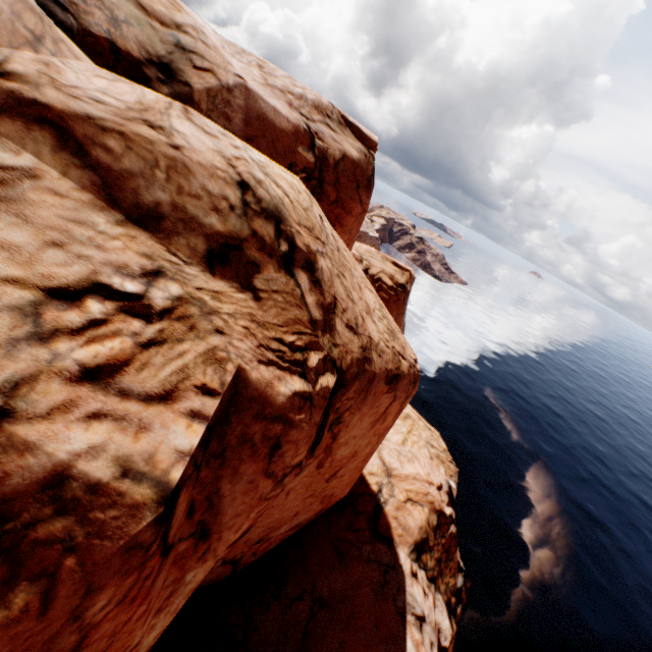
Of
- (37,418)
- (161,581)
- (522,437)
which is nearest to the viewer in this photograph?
(37,418)

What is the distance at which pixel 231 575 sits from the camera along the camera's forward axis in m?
11.2

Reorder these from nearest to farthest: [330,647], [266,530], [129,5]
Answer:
[129,5] → [266,530] → [330,647]

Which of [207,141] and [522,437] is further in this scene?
[522,437]

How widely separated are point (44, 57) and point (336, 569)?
16643 mm

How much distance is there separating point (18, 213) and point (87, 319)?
139 cm

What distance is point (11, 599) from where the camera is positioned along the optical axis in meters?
2.53

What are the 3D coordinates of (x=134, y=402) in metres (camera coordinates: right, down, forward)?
(-2.03, 0.82, 3.46)

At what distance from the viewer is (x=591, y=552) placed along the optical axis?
4097 centimetres

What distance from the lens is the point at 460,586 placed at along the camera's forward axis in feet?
51.8

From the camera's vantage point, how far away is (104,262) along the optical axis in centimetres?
399

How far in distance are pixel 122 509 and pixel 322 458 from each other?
22.5 feet

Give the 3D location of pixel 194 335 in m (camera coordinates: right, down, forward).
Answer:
(-1.76, 0.13, 4.34)

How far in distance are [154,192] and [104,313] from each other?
220 cm

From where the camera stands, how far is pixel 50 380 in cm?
303

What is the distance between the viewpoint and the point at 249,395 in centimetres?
482

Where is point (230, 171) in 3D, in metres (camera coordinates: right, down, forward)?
(-1.74, -2.81, 5.94)

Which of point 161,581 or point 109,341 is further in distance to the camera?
point 161,581

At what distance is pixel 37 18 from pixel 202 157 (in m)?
2.81

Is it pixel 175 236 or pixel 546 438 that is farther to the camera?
pixel 546 438

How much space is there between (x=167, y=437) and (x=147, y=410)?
37 cm

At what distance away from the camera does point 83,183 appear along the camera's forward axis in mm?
4262

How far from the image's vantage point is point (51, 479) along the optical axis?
2.80 metres
